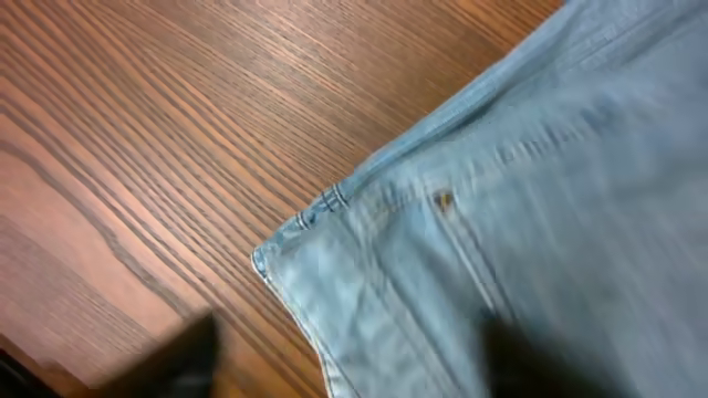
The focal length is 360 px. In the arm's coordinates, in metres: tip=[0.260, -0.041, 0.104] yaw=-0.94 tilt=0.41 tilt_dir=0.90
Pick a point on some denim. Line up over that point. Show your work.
Denim: pixel (531, 199)
Going straight down, the gripper lands at: (375, 245)
Gap right in the picture ≈ 0.086 m
Gap up in the picture ≈ 0.029 m
Picture right, in the arm's axes = (cos(yaw), sin(yaw)) = (cos(-0.94), sin(-0.94)) = (0.590, -0.808)
Picture up, in the arm's axes = (-sin(yaw), cos(yaw)) = (0.808, 0.590)
Move = gap right × picture right + gap up × picture up = 0.086 × (0.590, -0.808) + 0.029 × (0.808, 0.590) = (0.074, -0.052) m
New position = tip + move = (0.260, -0.041) + (0.074, -0.052) = (0.334, -0.093) m
Length of the move = √(0.074² + (-0.052)²) = 0.090 m
Lined up to begin with (within 0.02 m)? 0.090 ≥ 0.02, so no
